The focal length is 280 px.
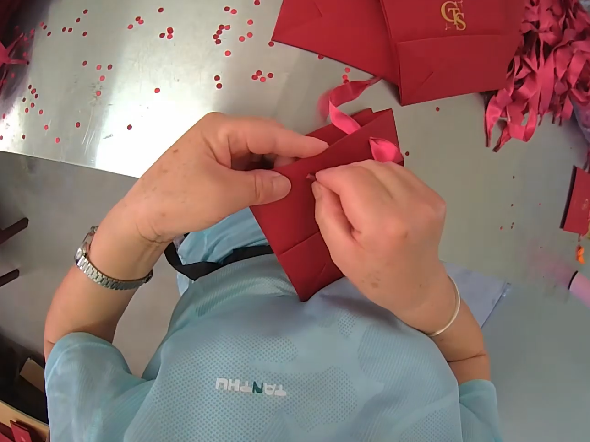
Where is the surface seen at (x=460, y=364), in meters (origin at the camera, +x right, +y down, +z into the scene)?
(0.180, 0.148, 0.233)

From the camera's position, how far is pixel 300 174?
192mm

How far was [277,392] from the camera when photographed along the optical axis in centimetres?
15.0

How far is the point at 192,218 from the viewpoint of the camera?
0.497 ft

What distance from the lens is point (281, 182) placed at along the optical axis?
183 mm

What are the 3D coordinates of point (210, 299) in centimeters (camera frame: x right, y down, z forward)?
(-8.4, 7.8, 26.2)

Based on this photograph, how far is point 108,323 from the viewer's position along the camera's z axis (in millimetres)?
197

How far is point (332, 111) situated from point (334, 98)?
0.012 meters

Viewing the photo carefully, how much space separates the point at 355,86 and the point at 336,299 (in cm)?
18.7

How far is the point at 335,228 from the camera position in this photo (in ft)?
0.593

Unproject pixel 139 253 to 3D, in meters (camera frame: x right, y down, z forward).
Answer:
(-0.107, 0.021, 0.172)

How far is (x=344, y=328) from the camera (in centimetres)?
20.0

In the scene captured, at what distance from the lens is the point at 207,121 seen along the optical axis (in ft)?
0.506

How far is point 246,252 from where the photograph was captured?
320mm
